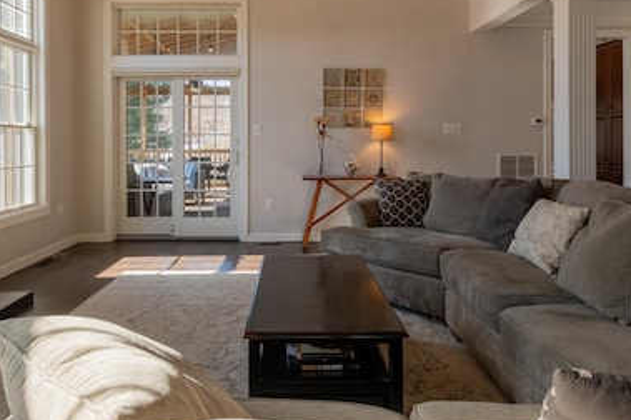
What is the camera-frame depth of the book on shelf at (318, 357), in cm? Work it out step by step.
Opposite edges: (287, 361), (358, 364)
True span parallel to the image plane ≈ 27.9 cm
Span in the image = √((358 - 287)² + (364 - 361)²) = 71 px
Focal length ≈ 490 px
Distance from the camera = focal length · true span / span in the image = 490 · 27.9 / 71 = 192.5 cm
